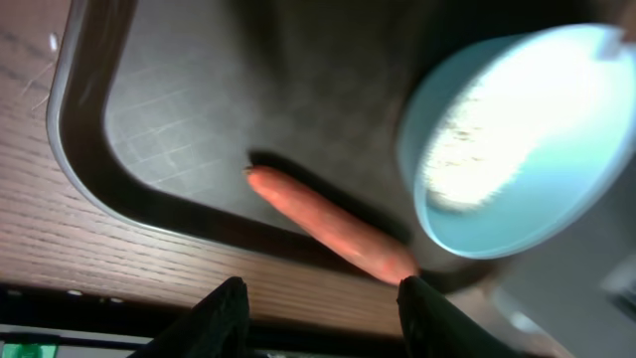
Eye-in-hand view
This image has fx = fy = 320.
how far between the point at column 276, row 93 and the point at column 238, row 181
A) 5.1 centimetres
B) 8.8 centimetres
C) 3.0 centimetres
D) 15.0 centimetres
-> A
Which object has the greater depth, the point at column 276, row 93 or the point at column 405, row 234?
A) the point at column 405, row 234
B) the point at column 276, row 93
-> A
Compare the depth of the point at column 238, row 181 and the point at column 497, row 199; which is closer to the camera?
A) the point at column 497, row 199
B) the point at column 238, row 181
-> B
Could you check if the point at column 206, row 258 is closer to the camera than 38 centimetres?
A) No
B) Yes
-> B
